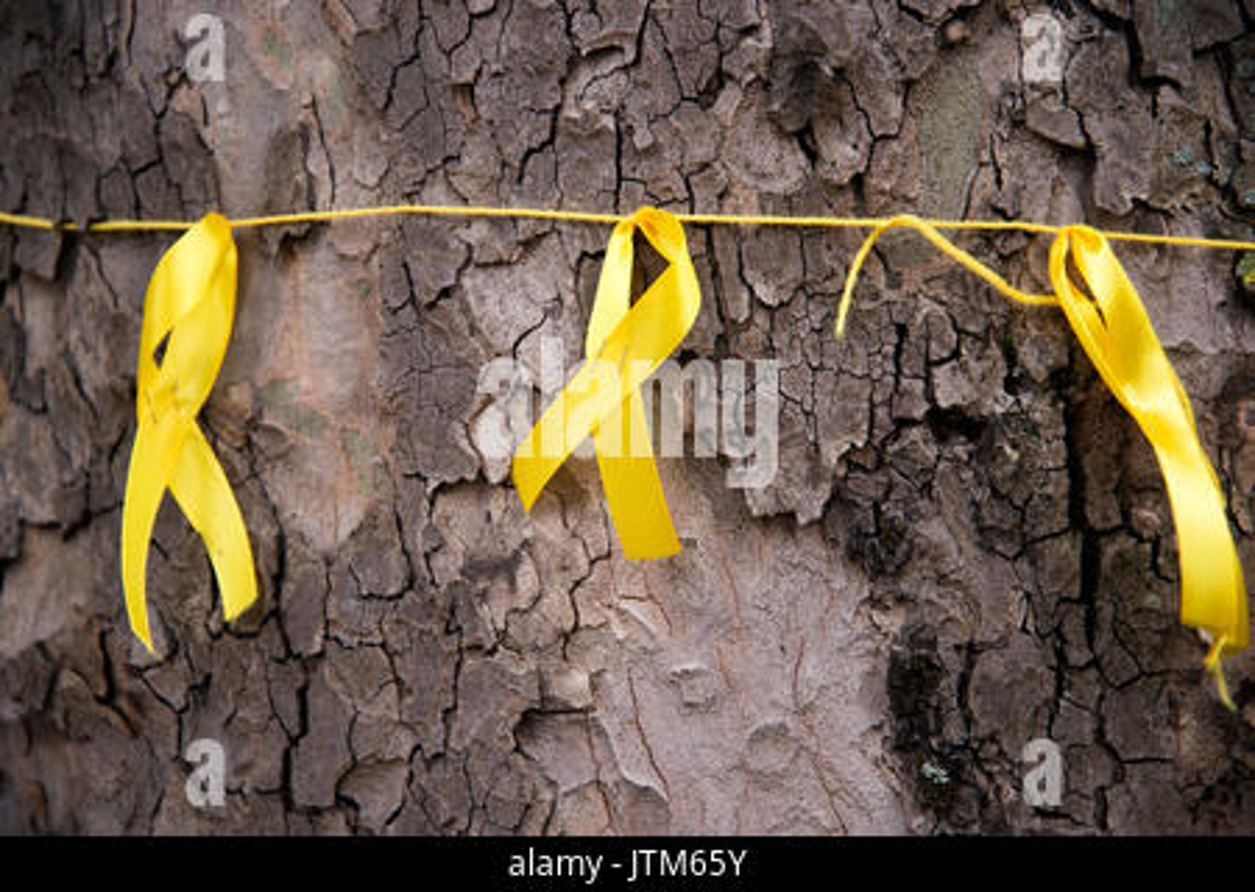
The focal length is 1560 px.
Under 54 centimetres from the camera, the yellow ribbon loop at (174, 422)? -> yes
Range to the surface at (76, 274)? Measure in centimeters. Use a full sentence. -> Relative to the camera, the surface at (76, 274) sits at a depth of 38.8 centimetres.
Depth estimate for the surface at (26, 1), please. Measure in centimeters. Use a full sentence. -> The range from the camera to the surface at (26, 1) is 39.2 centimetres.
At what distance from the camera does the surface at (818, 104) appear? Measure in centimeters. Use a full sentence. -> The image puts the surface at (818, 104) at a depth of 34.2 centimetres.
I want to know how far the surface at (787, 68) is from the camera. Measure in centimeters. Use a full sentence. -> The distance between the lens and the surface at (787, 68) is 34.1 centimetres.
